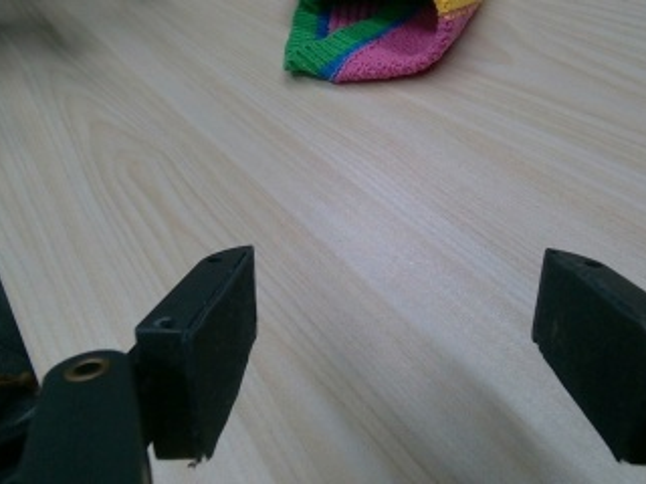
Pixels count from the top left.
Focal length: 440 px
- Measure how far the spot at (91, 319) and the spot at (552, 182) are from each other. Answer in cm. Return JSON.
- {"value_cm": 17.9}
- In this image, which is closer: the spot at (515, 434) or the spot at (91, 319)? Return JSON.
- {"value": "spot at (515, 434)"}
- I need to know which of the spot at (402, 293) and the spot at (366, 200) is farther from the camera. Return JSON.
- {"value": "spot at (366, 200)"}
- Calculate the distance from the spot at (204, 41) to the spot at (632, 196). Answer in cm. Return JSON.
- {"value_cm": 24.9}
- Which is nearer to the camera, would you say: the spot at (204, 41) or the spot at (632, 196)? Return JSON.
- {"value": "spot at (632, 196)"}
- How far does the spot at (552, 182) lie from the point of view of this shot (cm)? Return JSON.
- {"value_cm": 15.9}
